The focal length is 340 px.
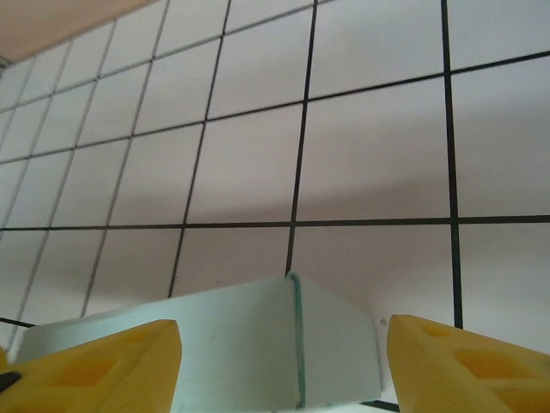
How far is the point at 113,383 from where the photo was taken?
6.1cm

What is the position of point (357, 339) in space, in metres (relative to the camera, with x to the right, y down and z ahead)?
(0.039, 0.061, 0.161)

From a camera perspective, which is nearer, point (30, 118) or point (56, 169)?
point (56, 169)

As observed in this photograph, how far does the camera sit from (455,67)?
21.8 centimetres

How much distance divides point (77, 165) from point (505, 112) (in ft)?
1.349

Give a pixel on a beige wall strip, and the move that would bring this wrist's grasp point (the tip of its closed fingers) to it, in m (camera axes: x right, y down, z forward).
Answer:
(51, 21), offset (-0.355, -0.332, 0.439)

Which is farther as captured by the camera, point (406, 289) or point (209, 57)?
point (209, 57)

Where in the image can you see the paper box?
(215, 344)

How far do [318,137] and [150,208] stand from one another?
16.5 cm

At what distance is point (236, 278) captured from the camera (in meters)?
0.243

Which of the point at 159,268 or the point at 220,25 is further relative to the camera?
the point at 220,25

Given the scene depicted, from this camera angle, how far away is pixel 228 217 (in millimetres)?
264

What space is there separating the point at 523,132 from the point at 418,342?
173 millimetres

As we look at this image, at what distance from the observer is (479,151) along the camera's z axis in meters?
0.196

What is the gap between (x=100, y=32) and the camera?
1.552 feet

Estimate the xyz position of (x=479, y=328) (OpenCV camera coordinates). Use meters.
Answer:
(0.103, 0.059, 0.169)

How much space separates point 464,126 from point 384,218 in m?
0.073

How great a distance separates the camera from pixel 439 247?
18.9 centimetres

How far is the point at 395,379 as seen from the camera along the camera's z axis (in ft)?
0.290
